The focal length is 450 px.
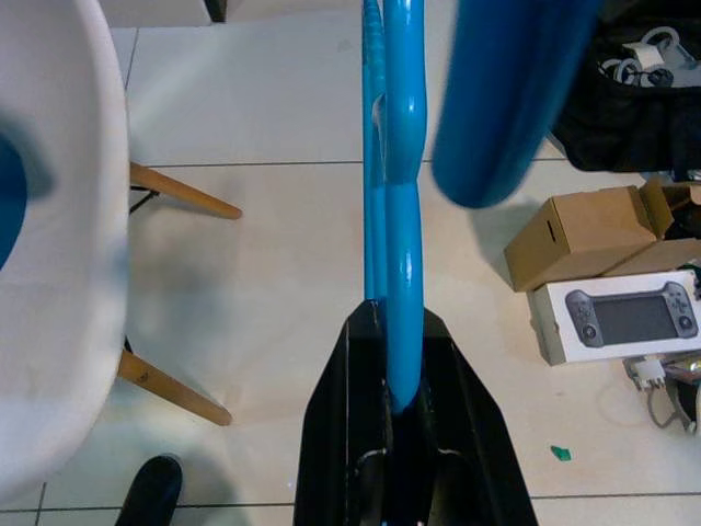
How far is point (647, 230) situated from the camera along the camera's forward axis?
57.2cm

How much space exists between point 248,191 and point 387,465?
0.776 meters

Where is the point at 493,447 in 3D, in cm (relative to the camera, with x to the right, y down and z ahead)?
(2.1, 2.8, 6.5)

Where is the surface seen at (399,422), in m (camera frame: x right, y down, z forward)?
(0.008, 0.026, 0.069)

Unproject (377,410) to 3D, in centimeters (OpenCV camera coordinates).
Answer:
(0.4, 2.4, 6.9)

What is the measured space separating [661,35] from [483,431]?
113.6 centimetres

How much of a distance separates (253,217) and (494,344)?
462mm

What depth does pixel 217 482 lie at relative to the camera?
664 mm

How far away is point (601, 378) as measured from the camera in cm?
69.4

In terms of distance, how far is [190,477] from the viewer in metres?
0.668

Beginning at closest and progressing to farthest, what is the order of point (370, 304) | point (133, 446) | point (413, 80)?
point (413, 80), point (370, 304), point (133, 446)

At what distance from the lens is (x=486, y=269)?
0.765 meters

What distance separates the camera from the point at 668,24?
911mm

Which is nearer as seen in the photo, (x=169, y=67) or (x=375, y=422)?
(x=375, y=422)

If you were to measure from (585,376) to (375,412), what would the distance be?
2.441 feet

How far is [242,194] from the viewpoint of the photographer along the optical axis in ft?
2.624

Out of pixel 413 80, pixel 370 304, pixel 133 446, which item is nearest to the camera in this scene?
pixel 413 80

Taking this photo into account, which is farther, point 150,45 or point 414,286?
point 150,45

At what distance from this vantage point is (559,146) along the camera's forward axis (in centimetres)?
85.2

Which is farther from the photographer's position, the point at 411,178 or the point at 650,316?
the point at 650,316

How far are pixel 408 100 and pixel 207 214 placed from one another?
784 mm

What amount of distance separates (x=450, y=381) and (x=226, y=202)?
2.560 ft

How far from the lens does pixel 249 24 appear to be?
901 millimetres
